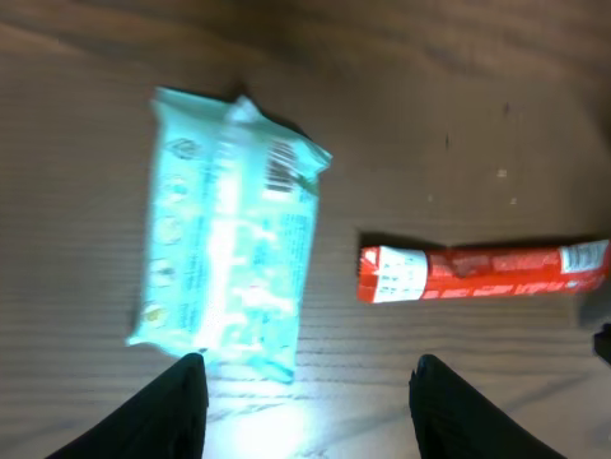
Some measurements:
Tell me how far into the scene the pale green packet at pixel (227, 236) sits, measured from the camera. In mm, please. Digits only.
=> 186
quick q: pixel (572, 380) under 200mm from the cam? (yes/no)
=> No.
Between pixel (77, 272) and pixel (544, 190), what's closest to the camera?
=> pixel (77, 272)
What's the distance to pixel (390, 147) from the camera position (mm)? Digits only.
=> 217
